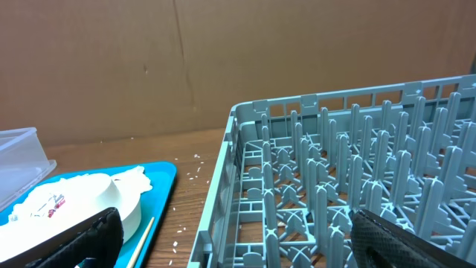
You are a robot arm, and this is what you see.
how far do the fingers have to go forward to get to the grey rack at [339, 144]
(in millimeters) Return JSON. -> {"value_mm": 233}
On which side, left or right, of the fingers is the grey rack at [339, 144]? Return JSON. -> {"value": "right"}
